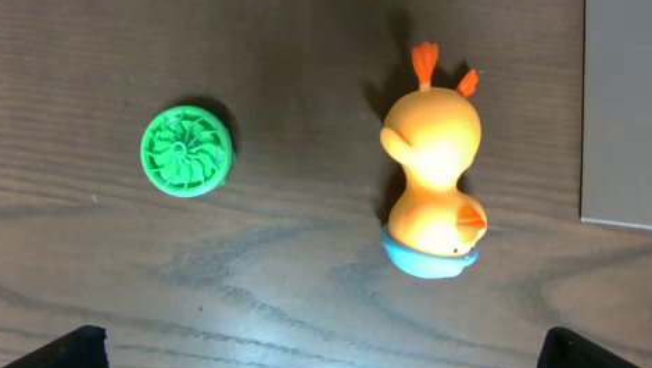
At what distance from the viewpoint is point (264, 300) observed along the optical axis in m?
0.279

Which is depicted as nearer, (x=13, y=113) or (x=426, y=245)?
(x=426, y=245)

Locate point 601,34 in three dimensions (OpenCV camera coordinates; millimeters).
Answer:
(166, -90, 273)

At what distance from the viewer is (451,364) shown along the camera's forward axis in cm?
28.2

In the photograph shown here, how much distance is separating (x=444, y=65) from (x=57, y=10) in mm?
244

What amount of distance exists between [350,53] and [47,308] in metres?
0.248

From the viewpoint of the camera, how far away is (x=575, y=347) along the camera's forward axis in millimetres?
83

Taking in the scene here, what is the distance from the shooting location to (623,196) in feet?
0.836

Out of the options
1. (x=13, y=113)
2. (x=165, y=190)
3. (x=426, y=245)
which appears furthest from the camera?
(x=13, y=113)

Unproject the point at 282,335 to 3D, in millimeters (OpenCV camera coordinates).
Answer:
(-27, 95, 279)

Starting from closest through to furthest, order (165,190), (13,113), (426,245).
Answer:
1. (426,245)
2. (165,190)
3. (13,113)

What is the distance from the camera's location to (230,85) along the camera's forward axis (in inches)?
11.04

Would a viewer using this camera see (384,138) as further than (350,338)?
No

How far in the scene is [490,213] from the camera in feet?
0.930

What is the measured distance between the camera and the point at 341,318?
0.920ft

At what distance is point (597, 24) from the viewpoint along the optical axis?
27.8 centimetres

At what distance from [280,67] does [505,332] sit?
218 millimetres

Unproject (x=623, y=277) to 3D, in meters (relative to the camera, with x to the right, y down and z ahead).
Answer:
(0.188, 0.059, 0.285)

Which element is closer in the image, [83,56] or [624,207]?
[624,207]

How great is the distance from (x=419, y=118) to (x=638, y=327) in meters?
0.200

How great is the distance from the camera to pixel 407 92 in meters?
0.283

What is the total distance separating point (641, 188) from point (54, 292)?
0.346 meters

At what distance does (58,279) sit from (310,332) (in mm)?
161
